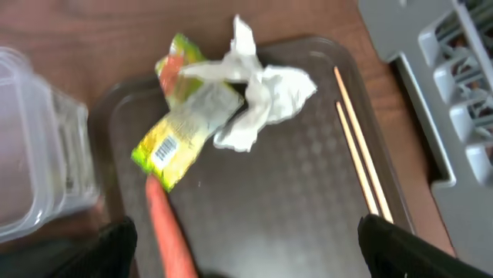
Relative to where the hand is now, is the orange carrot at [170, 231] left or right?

left

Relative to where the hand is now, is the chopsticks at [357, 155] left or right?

right

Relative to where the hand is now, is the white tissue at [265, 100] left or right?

right

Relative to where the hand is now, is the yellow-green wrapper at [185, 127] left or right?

left

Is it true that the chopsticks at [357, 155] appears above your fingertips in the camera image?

yes

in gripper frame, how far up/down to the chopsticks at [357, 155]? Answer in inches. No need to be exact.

down: 3 inches

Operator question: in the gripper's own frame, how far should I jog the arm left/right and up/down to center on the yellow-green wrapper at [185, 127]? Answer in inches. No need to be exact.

left: 2 inches / down: 1 inch

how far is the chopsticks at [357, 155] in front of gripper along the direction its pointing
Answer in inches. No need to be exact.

about 7 inches

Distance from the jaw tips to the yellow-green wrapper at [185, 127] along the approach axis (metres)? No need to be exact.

about 0.16 metres

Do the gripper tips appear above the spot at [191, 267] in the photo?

yes

